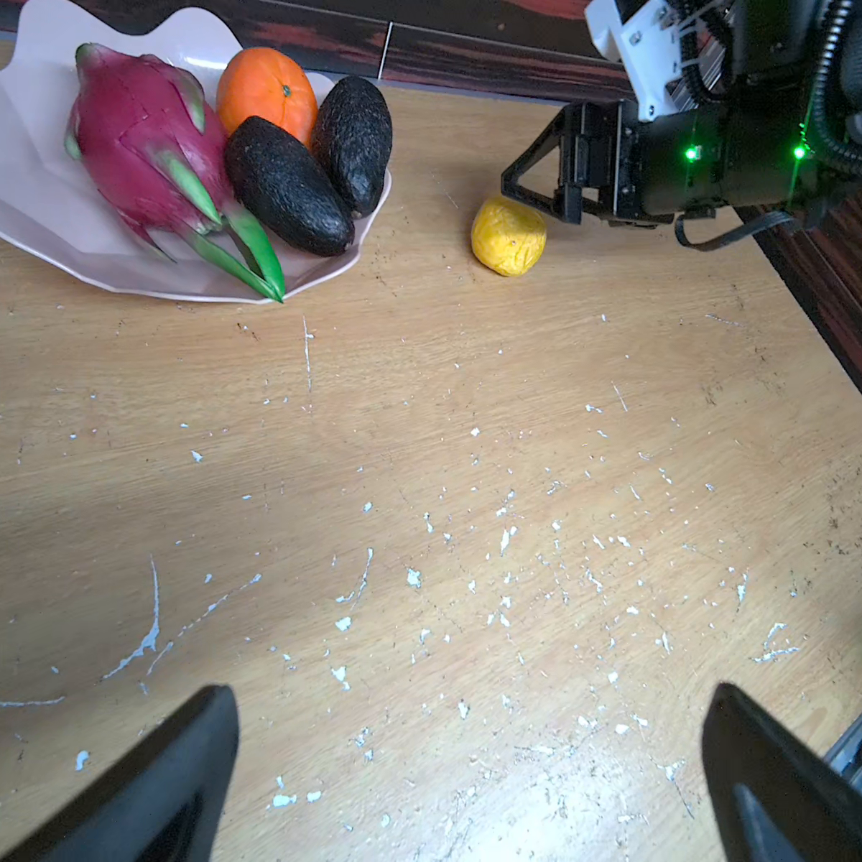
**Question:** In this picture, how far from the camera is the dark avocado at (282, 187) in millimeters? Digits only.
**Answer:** 283

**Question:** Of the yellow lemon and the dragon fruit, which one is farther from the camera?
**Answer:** yellow lemon

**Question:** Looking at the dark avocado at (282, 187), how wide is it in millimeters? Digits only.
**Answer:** 47

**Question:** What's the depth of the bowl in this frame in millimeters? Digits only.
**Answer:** 275

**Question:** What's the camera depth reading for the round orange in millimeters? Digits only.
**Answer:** 305

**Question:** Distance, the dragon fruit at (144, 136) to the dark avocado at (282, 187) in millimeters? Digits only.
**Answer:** 74

